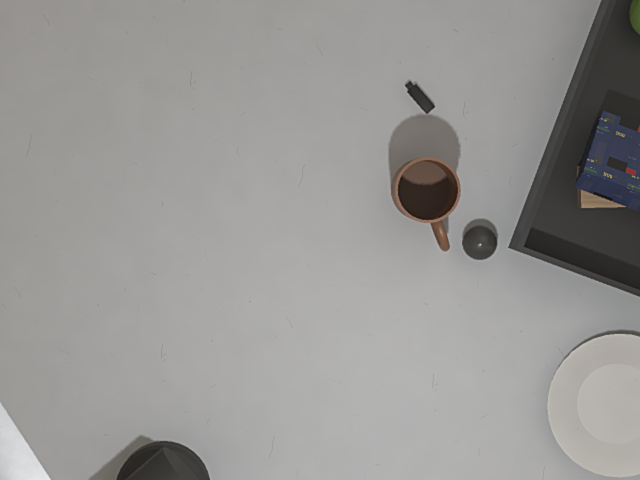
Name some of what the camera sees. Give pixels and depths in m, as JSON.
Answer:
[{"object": "mug", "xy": [427, 193], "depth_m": 1.947}, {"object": "ball", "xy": [479, 242], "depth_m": 1.913}]

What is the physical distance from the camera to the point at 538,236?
1950 millimetres

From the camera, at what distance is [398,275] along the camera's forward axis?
1.955 metres

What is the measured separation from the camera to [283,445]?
1962 millimetres

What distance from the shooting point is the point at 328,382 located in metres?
1.959

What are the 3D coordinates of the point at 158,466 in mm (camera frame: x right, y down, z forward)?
(-175, 245, 1845)

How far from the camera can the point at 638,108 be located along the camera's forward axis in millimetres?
1945

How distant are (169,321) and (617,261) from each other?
1.697 feet

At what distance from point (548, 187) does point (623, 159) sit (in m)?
0.112

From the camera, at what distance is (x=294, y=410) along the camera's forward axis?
1.960 meters

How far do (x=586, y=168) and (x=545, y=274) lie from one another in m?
0.158

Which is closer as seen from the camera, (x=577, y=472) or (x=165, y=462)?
(x=165, y=462)

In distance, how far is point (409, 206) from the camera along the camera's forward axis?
1.948m

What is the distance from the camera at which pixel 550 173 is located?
6.153 ft

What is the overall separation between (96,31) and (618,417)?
0.742m

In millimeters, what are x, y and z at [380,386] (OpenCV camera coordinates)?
(69, 168, 1959)
